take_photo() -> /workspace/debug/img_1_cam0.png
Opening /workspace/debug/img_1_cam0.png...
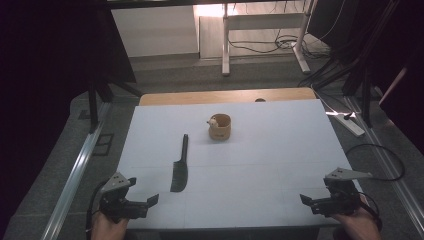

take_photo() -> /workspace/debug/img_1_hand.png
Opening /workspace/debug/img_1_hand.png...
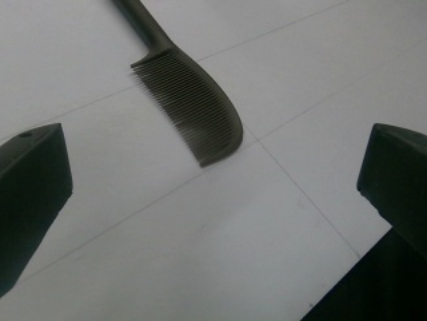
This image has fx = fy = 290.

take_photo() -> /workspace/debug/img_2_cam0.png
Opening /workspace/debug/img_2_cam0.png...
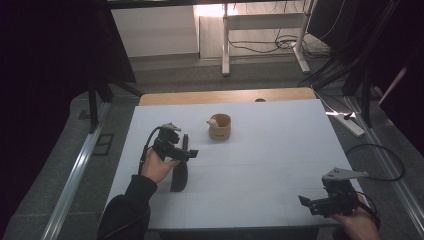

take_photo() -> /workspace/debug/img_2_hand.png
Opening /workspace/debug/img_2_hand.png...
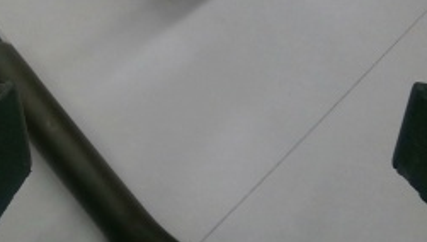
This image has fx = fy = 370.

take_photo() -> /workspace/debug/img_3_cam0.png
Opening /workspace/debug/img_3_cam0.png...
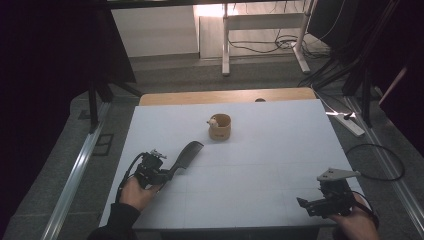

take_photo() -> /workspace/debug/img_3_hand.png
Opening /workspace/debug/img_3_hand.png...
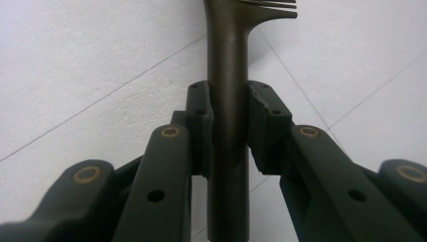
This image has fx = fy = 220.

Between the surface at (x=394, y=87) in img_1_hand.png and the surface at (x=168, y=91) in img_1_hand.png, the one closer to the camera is the surface at (x=168, y=91) in img_1_hand.png.
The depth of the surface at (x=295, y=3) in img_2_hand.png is 22 cm.
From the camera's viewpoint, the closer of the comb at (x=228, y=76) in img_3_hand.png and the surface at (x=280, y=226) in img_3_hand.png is the comb at (x=228, y=76) in img_3_hand.png.
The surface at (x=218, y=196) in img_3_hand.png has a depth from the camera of 10 cm.
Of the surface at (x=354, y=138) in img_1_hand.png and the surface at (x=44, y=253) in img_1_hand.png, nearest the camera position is the surface at (x=44, y=253) in img_1_hand.png.
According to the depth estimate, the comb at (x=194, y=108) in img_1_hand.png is 23 cm from the camera.
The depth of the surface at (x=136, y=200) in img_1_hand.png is 19 cm.
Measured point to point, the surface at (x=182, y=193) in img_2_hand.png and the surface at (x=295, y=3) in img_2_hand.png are 13 cm apart.
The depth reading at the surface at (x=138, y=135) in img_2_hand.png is 17 cm.
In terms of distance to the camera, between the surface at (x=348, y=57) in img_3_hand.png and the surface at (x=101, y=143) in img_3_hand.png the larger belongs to the surface at (x=348, y=57) in img_3_hand.png.
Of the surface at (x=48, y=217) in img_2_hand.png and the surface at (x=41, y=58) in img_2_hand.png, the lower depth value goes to the surface at (x=48, y=217) in img_2_hand.png.
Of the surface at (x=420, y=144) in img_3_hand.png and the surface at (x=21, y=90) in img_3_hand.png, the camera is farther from the surface at (x=420, y=144) in img_3_hand.png.
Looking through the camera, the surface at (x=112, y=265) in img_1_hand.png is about 17 cm away.
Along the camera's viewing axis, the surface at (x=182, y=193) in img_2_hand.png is 17 cm out.
